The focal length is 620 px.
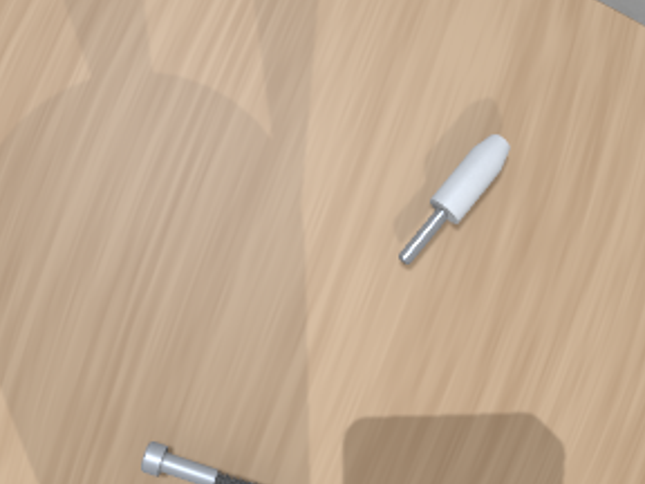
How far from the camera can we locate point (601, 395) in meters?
0.173

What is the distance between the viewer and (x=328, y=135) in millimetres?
176

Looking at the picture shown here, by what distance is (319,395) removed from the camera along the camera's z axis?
170 millimetres

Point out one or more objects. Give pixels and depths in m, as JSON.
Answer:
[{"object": "bolt", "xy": [209, 478], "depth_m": 0.159}, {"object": "plug", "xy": [460, 191], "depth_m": 0.166}]

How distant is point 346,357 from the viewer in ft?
0.560

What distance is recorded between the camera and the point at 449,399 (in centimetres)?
17.1

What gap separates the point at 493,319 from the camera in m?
0.173

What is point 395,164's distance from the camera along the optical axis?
0.176 m

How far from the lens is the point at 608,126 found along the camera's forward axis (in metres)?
0.180
